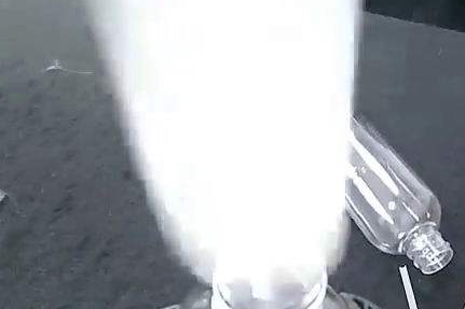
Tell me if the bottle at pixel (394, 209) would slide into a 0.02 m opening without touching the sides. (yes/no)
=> No.
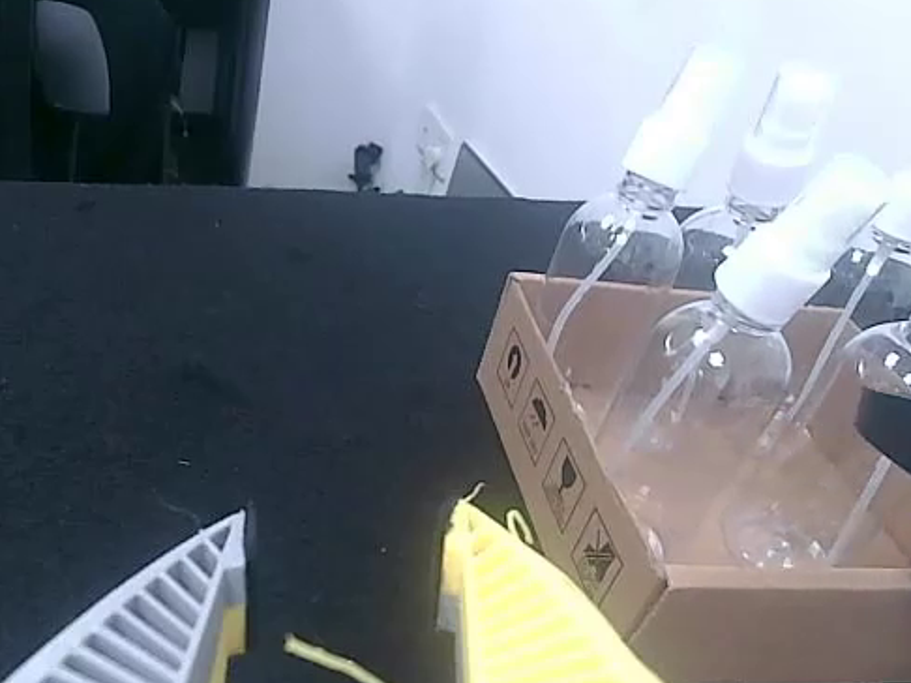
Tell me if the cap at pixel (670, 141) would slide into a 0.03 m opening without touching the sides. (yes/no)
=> Yes.
